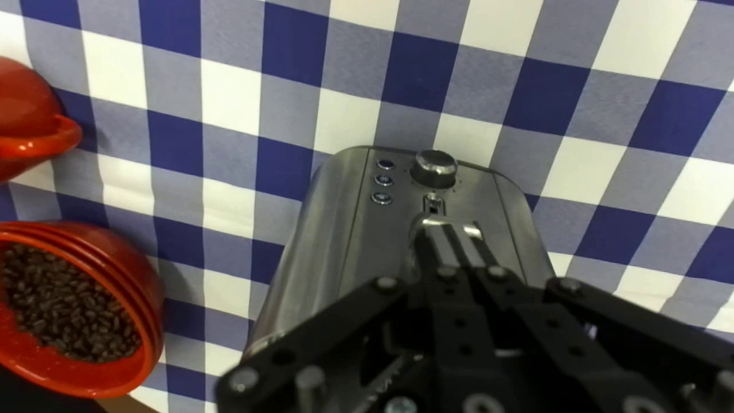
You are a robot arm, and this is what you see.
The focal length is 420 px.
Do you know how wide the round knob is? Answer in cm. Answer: 2.4 centimeters, roughly.
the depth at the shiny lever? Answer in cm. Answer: About 22.7 centimeters from the camera.
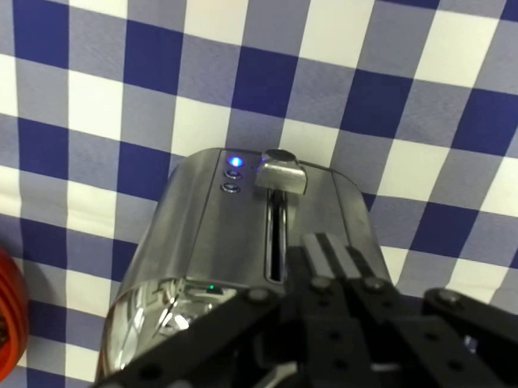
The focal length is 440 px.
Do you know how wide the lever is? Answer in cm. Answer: 3.0 centimeters, roughly.
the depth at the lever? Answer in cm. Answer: About 27.1 centimeters from the camera.
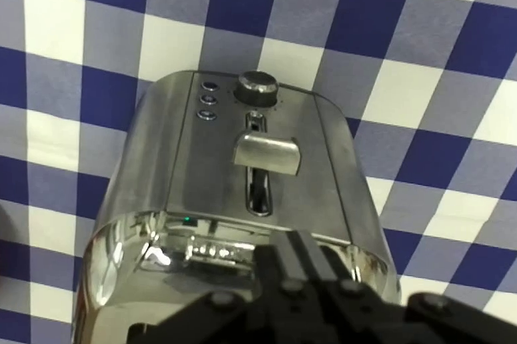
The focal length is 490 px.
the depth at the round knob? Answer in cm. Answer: About 28.7 centimeters from the camera.
